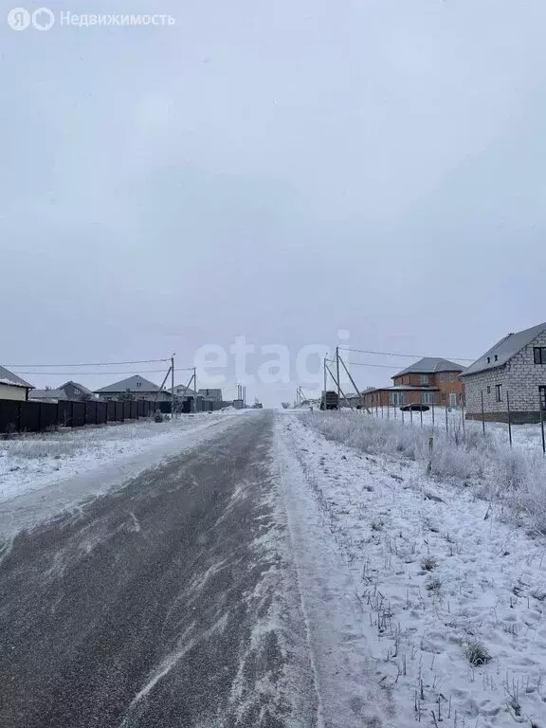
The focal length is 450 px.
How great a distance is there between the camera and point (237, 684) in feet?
9.14

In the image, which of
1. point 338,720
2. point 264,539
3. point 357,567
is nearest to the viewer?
point 338,720

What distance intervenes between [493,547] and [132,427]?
28.3m

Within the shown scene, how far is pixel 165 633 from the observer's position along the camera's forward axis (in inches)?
134

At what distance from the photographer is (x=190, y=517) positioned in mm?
6844

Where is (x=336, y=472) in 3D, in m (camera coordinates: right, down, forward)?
(1.48, 2.52, 10.55)

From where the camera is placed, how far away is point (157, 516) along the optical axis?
6.87 metres

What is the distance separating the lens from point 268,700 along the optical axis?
2629 mm

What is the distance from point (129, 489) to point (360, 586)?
18.8 feet

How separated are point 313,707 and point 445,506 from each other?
544 centimetres

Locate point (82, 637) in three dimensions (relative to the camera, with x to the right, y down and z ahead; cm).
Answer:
(-140, 202, 335)

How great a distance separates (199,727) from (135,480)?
7802 millimetres

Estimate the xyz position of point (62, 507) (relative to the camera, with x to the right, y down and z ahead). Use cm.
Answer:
(-338, 230, 729)

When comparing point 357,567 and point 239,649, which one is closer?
point 239,649

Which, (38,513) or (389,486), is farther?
(389,486)

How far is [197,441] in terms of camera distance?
60.1 feet

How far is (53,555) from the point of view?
16.6 feet

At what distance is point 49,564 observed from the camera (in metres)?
4.80

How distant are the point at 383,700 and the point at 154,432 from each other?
22.8 meters

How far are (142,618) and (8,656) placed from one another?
3.10 feet

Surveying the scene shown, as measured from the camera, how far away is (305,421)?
35.4 m

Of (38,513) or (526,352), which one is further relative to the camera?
(526,352)

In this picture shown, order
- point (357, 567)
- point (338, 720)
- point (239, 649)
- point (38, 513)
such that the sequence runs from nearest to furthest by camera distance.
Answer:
point (338, 720)
point (239, 649)
point (357, 567)
point (38, 513)
